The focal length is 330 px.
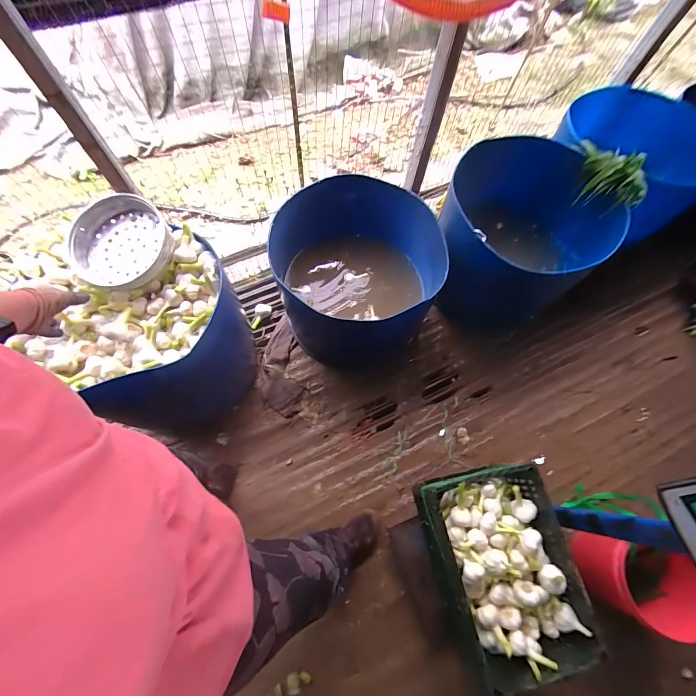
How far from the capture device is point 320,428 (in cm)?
119.7

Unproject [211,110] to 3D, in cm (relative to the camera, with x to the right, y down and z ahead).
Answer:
(-80.9, -140.6, 193.9)

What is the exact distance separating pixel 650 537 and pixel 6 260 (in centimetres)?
168.9

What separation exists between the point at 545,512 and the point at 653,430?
678 millimetres

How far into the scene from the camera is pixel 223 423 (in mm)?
1169

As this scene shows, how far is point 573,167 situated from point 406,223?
59.3 cm

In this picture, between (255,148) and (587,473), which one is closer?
(587,473)

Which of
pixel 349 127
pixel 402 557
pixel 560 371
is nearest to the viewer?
pixel 402 557

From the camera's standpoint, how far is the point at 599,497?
1.082 meters

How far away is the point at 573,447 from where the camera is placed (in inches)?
45.26

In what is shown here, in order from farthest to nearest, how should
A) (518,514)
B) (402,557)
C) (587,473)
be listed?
1. (587,473)
2. (402,557)
3. (518,514)

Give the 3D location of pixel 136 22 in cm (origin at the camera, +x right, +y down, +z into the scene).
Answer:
(-115.1, -176.9, 178.3)

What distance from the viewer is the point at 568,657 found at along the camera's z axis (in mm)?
741

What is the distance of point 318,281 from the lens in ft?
4.762

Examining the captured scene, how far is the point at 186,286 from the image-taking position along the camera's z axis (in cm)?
88.2

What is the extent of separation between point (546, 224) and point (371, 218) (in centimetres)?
67.7

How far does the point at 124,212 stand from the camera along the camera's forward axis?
0.881m

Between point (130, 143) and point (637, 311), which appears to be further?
point (130, 143)

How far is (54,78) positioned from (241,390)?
914 millimetres

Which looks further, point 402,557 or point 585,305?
point 585,305

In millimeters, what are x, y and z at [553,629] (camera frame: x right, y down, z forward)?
(487, 666, 776)

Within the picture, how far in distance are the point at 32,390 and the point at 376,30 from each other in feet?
7.797

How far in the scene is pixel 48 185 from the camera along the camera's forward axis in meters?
1.889
